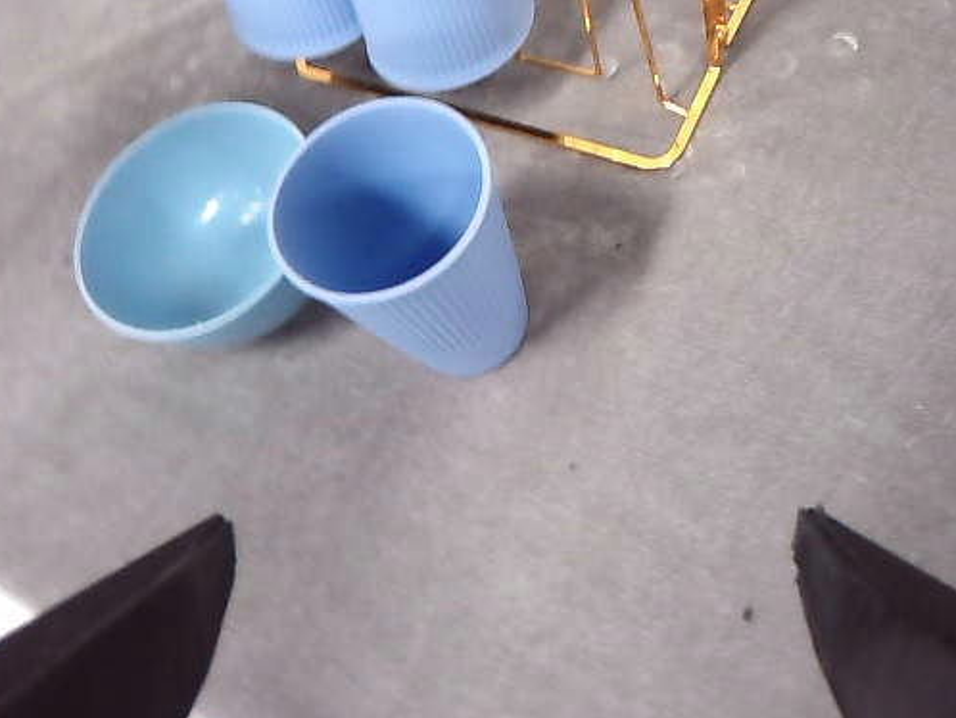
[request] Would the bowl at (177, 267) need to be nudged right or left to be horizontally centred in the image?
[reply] right
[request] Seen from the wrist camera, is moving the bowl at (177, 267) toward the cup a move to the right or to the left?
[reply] right
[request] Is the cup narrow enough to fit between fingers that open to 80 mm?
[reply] no
